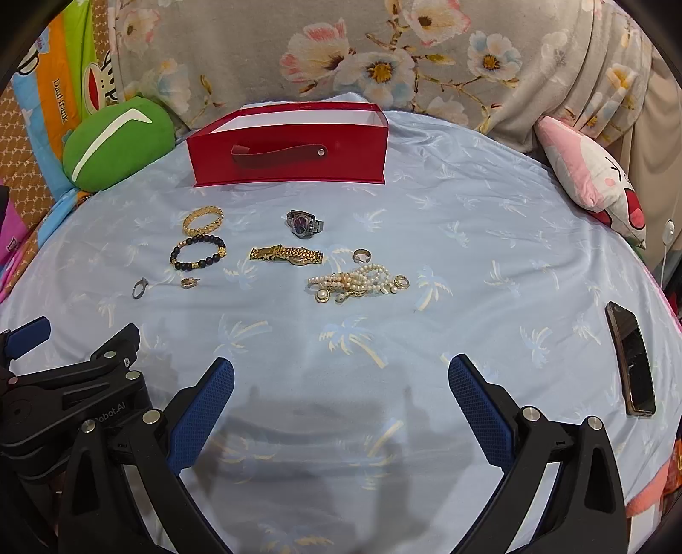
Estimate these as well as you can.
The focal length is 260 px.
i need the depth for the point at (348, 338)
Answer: Its depth is about 19.8 centimetres.
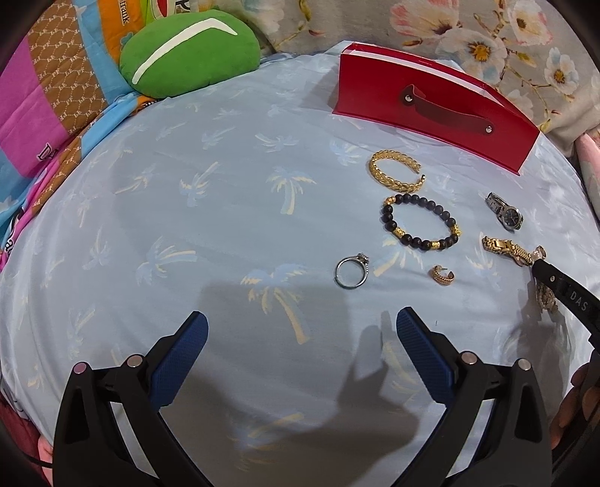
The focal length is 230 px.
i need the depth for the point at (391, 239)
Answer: Its depth is about 16.1 centimetres.
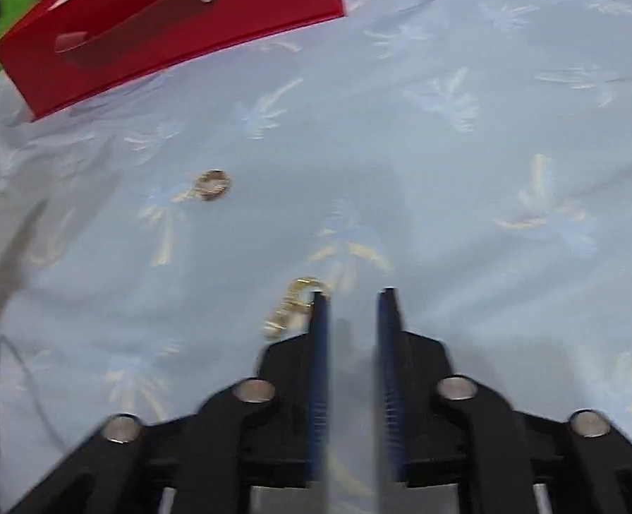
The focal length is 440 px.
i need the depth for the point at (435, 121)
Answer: Its depth is about 20.3 centimetres.
